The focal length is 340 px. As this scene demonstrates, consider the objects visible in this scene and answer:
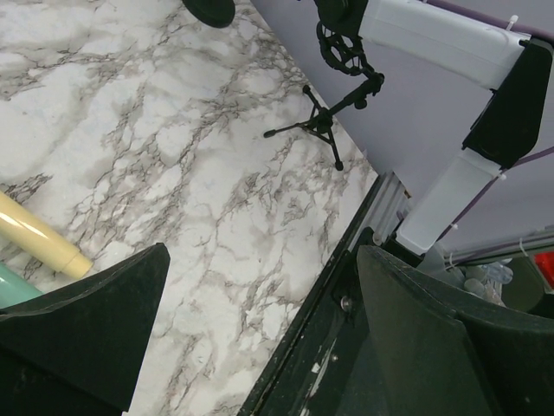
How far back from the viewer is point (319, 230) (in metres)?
0.645

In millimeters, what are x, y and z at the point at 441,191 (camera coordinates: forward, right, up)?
(464, 223, 29)

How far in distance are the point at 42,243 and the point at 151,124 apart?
0.227m

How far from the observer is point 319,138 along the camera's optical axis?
721mm

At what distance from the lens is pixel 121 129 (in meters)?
0.462

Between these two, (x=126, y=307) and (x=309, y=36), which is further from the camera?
(x=309, y=36)

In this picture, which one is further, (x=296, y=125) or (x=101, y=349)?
(x=296, y=125)

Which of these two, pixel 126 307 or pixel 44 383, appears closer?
pixel 44 383

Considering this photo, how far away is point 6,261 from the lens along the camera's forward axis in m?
0.346

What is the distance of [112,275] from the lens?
10.6 cm

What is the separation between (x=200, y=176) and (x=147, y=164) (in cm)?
7.9

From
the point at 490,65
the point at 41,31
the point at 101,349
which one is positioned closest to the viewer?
the point at 101,349

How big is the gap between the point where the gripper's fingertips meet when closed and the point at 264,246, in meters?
0.407

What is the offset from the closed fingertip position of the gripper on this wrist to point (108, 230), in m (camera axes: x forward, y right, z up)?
(0.265, -0.203, -0.004)

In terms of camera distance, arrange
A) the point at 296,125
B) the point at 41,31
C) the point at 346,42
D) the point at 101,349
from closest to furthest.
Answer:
the point at 101,349 → the point at 41,31 → the point at 346,42 → the point at 296,125

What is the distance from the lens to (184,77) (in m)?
0.554

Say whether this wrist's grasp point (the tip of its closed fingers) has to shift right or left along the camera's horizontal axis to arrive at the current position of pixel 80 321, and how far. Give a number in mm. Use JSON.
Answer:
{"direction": "left", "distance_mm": 43}

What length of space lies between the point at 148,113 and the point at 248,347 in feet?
1.211

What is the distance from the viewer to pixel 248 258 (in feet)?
1.733

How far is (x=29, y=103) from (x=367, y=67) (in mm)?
476

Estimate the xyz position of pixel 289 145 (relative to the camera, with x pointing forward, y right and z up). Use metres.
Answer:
(0.662, 0.020, 0.130)

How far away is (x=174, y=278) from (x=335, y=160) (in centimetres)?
43.7

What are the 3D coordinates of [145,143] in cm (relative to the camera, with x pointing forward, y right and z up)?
(47.9, -18.9, 9.7)

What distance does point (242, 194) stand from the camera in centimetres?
55.7

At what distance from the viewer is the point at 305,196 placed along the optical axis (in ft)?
2.126

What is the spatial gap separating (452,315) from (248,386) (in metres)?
0.456

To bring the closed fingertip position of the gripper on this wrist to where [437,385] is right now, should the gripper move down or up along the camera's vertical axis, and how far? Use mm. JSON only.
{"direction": "down", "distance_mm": 21}
